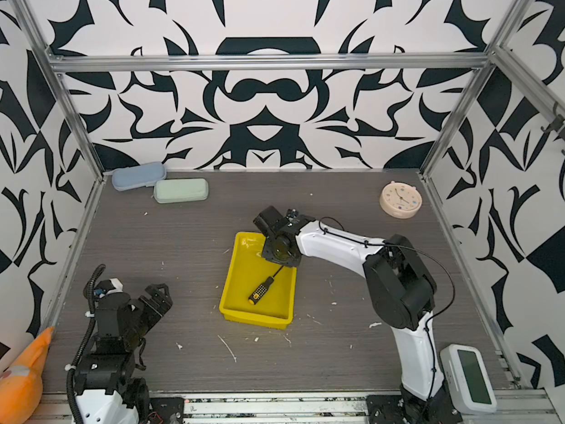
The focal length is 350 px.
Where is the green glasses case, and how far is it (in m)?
(172, 190), 1.143 m
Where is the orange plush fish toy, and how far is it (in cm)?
(8, 402), 69.6 cm
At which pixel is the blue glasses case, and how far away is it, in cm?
(131, 177), 119.0 cm
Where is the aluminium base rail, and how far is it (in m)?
(206, 415), 0.765 m
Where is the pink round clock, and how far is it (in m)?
(398, 200), 1.121 m
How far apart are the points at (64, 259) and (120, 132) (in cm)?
44.2
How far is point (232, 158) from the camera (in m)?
1.247
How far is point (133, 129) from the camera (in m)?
1.145
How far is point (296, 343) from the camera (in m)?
0.860
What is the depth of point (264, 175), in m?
1.243
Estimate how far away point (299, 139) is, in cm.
118.7
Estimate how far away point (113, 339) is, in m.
0.609
